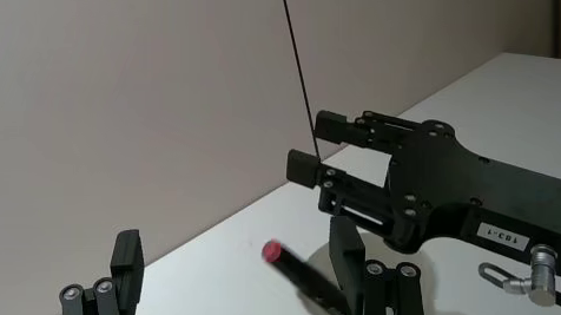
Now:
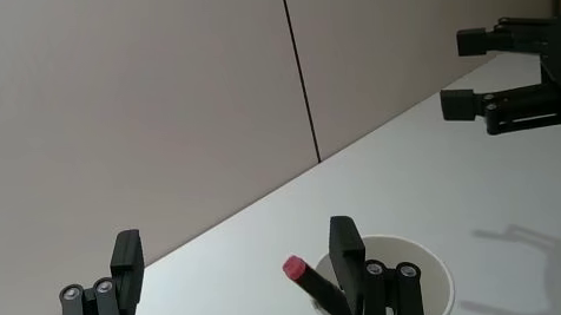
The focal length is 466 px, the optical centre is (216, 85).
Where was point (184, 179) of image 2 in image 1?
[184, 178]
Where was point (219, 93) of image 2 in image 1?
[219, 92]
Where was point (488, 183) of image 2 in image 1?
hidden
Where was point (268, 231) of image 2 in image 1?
[268, 230]
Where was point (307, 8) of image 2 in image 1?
[306, 7]
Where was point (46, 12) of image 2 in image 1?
[46, 11]
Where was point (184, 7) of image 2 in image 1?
[184, 6]
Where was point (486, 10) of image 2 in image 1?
[484, 9]
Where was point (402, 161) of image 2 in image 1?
hidden
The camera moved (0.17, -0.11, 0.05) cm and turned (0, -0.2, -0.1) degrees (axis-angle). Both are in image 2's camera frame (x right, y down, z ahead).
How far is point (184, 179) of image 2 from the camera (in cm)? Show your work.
Match in image 1: (184, 178)
Lens distortion: small
Corrected for the turn = (184, 178) rotated by (0, 0.2, 0.1) degrees = (185, 178)
Shift in x = 185 − 184 = 1 px, too small to triangulate
Depth by eye ≈ 55.2 cm
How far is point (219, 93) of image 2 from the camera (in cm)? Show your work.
Match in image 1: (219, 92)
Lens distortion: small
Corrected for the turn = (219, 92) rotated by (0, 0.2, 0.1) degrees = (221, 92)
Shift in x = 221 − 219 = 2 px, too small to triangulate
Depth by eye ≈ 55.3 cm
